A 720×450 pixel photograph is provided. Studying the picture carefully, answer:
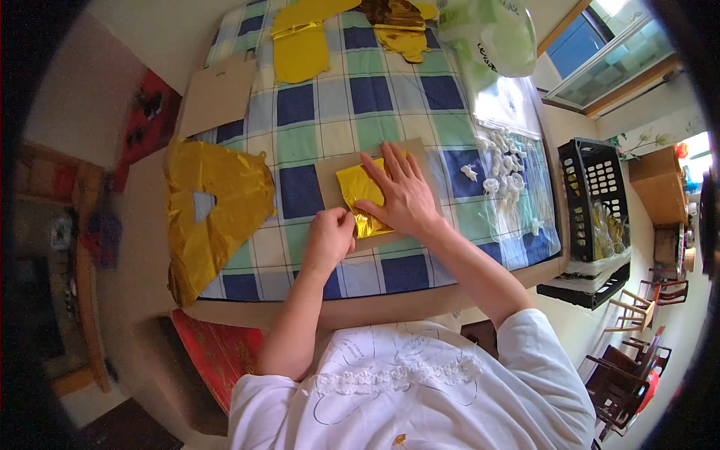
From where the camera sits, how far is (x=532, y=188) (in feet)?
1.324

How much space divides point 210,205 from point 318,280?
0.895ft

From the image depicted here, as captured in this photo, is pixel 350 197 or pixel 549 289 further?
pixel 549 289

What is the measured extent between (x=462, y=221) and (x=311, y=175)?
0.903 feet

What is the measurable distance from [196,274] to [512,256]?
2.023 feet

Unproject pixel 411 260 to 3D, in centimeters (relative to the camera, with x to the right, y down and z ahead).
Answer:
(7.5, 6.2, 37.5)

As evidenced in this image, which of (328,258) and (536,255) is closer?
(328,258)

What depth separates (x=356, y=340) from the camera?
1.049 feet

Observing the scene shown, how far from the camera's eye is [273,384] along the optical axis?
9.21 inches

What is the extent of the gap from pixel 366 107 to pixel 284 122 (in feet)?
0.510

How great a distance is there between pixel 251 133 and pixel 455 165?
39.0 cm

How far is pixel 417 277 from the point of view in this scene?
37.2 centimetres

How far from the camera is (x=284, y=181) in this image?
37.7cm

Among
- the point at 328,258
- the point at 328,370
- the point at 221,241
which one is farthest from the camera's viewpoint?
the point at 221,241

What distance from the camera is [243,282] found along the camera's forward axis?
0.363 m

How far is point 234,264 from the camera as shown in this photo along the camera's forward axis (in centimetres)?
36.5

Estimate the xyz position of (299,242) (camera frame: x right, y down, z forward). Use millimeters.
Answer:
(-111, 32, 371)

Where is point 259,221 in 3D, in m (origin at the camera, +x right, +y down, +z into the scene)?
(-0.186, -0.003, 0.371)

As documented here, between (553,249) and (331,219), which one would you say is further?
(553,249)

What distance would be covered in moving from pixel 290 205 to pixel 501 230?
0.385 metres

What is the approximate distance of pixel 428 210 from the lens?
35.1 centimetres

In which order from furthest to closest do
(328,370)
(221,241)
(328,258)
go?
(221,241) → (328,258) → (328,370)

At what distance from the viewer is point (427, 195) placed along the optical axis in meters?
0.363
